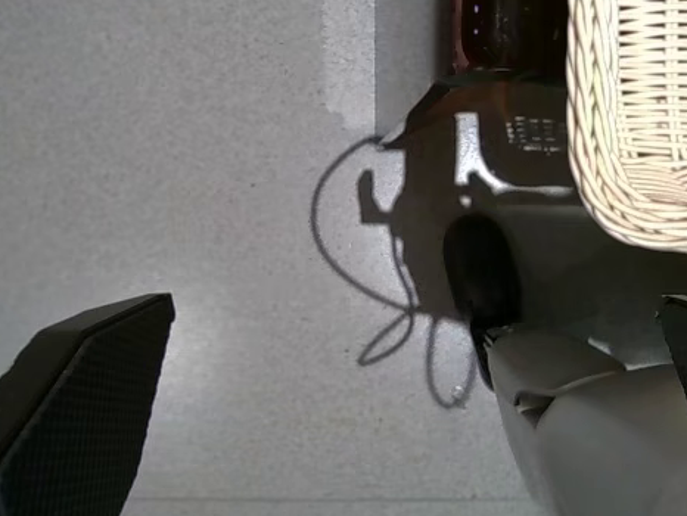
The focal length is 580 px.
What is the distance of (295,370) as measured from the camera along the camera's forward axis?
622 mm

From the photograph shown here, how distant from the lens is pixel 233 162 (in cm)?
61.4

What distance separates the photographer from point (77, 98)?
2.096 feet

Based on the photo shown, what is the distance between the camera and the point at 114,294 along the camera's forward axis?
650 millimetres

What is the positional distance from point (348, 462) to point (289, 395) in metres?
0.095

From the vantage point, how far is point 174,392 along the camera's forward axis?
64.6 cm

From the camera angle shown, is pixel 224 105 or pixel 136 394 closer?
pixel 136 394

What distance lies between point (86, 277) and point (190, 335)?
0.139 m

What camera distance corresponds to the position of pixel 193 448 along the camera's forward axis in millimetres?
649

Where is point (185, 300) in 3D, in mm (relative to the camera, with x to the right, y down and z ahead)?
(-173, 46, 636)

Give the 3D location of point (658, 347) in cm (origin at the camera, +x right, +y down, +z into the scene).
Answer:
(31.3, 8.9, 56.7)

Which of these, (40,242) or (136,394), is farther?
(40,242)

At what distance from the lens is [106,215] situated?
64.4 cm

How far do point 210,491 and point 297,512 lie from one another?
0.102 meters

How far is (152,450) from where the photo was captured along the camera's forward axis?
0.657m

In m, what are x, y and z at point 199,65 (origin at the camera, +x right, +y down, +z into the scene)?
(-0.152, -0.204, 0.612)

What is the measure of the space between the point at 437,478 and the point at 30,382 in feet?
1.958

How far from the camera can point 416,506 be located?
24.36 inches

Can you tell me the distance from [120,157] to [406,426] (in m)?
0.426

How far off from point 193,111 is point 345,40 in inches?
6.97

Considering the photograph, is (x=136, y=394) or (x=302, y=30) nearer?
(x=136, y=394)
